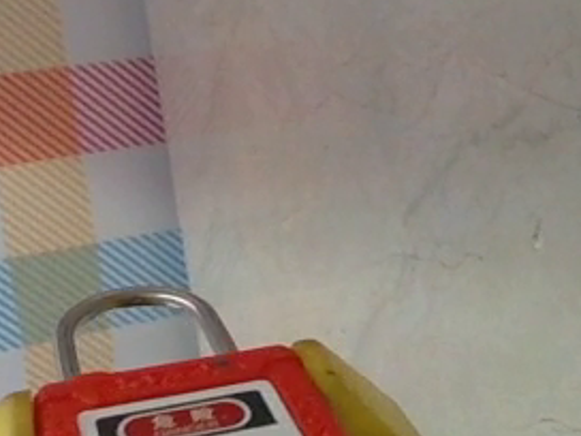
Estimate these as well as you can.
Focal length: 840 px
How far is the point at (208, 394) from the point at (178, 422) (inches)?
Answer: 0.3 inches
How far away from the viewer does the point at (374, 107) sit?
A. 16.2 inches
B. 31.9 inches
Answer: A.
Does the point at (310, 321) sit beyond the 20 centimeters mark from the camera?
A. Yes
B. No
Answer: A.
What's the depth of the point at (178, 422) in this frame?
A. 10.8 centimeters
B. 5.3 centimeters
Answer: A.
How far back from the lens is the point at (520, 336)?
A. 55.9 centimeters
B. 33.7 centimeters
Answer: B.
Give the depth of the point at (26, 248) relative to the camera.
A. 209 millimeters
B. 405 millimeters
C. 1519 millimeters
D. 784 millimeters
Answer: D.
